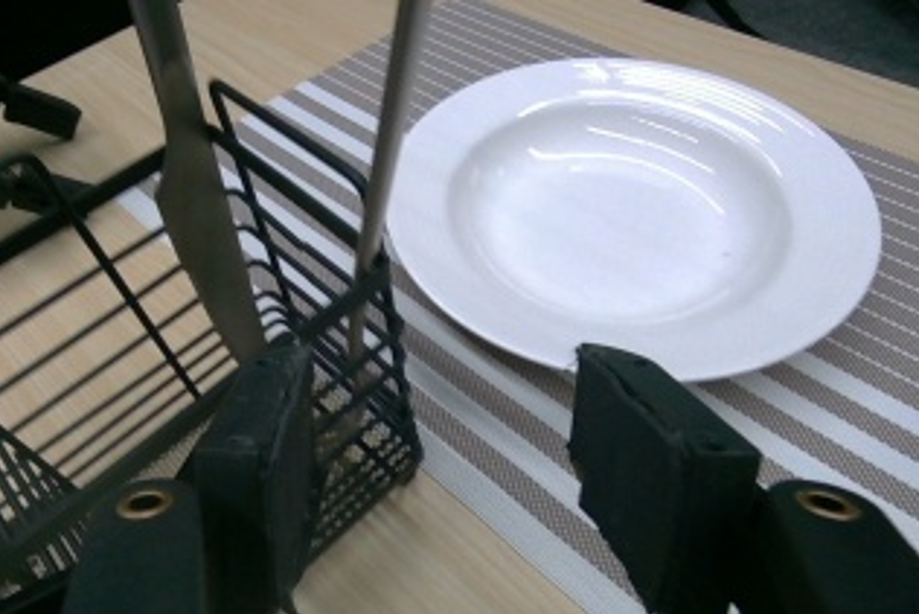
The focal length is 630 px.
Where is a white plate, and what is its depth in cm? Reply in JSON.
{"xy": [632, 210], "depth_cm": 31.4}
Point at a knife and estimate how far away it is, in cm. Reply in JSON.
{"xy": [190, 196], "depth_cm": 18.0}
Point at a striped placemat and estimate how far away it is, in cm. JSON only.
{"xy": [871, 414], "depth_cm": 24.7}
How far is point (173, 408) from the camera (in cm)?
27.7
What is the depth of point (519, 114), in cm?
33.6
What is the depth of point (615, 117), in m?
0.34
